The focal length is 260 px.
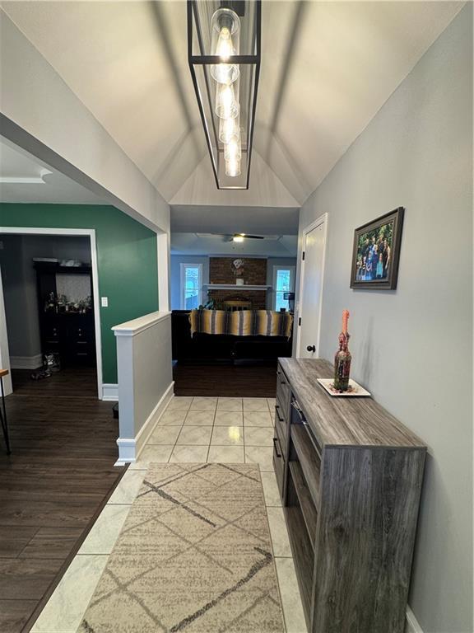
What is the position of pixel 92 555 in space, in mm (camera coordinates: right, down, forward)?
(-773, 1275, 1411)

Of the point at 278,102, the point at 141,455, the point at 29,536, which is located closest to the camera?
the point at 29,536

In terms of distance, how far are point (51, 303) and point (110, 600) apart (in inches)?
172

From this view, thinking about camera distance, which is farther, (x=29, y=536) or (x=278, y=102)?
(x=278, y=102)

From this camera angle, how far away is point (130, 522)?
1.59 m

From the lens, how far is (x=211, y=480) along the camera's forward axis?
195 centimetres

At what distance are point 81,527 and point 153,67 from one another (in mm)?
2672

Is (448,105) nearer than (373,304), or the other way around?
(448,105)

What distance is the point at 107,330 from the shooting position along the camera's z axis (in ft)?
11.2

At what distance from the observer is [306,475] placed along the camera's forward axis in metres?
1.14

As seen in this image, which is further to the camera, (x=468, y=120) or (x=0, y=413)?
(x=0, y=413)

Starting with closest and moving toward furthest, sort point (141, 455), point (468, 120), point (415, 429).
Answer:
point (468, 120) → point (415, 429) → point (141, 455)

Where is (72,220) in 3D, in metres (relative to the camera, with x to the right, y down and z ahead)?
(-2.03, -1.18, 3.24)

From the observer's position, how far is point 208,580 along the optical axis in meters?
1.29

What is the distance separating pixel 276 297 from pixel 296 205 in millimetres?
5792

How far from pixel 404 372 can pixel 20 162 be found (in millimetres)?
3322

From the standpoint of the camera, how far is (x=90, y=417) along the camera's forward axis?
2887mm

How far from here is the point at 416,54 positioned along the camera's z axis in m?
1.03

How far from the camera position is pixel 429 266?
96 cm

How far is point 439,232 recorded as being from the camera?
0.92 m

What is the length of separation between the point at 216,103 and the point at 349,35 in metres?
0.63

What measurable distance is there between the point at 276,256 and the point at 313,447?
7.90 meters

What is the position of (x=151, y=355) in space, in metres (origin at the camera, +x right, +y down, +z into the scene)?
(-0.85, 0.39, 2.62)
